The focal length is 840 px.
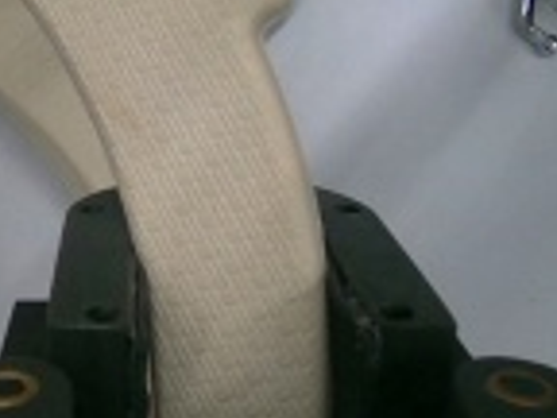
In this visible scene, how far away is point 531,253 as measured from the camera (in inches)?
5.88

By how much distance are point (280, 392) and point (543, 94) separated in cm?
10.2

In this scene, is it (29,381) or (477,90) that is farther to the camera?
(477,90)

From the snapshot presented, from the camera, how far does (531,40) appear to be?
164mm

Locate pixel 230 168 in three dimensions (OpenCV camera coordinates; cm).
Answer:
(-0.5, -0.4, 7.5)

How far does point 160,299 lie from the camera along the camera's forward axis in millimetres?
76

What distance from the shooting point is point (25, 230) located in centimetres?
13.3

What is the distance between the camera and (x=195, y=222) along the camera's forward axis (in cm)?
7.5

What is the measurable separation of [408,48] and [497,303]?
48mm

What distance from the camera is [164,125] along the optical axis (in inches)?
2.94

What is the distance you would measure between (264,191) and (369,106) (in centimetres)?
8.1

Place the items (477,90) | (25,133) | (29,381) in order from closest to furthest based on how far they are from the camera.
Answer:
(29,381)
(25,133)
(477,90)

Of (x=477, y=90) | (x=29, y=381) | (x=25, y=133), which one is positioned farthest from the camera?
(x=477, y=90)

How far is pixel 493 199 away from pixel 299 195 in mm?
81

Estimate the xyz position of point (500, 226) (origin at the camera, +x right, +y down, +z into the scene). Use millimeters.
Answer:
(36, 3, 150)

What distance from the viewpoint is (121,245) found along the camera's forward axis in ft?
0.260

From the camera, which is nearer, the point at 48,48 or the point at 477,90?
the point at 48,48

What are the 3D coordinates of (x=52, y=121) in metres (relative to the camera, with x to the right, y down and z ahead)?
(-0.037, -0.014, 0.133)

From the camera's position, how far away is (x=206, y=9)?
0.249ft

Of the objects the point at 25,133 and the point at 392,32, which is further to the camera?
the point at 392,32

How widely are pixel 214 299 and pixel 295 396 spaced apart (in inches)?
0.46

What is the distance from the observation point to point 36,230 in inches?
5.23
